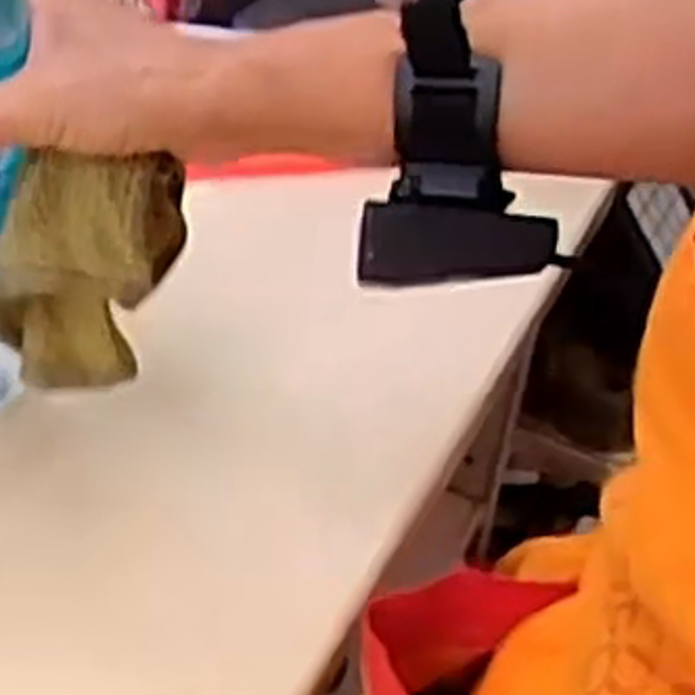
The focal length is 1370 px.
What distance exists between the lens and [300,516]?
0.606 m

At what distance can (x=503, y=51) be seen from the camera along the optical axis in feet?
1.525

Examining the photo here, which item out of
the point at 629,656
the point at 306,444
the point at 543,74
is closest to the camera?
the point at 629,656

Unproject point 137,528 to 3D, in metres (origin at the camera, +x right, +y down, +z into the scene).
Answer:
(-0.091, 0.078, 0.595)

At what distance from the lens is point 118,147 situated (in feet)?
1.625

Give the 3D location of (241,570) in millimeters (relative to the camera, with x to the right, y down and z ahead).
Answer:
(-46, 94, 590)

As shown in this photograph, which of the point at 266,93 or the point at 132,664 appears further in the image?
the point at 132,664

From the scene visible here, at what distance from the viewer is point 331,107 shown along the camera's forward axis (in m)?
0.483

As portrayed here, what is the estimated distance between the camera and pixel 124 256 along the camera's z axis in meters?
0.520

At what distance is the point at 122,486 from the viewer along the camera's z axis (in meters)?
0.603

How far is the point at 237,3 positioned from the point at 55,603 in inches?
19.62

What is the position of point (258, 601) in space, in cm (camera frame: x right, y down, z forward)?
(-3.8, 10.5, 58.0)

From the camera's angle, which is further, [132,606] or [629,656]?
[132,606]

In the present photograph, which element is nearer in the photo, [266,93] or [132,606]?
[266,93]

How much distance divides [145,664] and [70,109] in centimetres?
22.6

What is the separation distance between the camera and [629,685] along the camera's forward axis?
0.356 metres

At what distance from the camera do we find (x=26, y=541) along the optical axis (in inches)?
22.84

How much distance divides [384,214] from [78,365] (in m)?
0.156

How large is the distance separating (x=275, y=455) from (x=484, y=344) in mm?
111

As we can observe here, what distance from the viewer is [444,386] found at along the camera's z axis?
0.645 m

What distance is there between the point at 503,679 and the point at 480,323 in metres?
0.217

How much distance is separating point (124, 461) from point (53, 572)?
0.060m

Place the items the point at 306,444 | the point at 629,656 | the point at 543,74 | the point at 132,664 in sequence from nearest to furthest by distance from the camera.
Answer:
the point at 629,656 → the point at 543,74 → the point at 132,664 → the point at 306,444
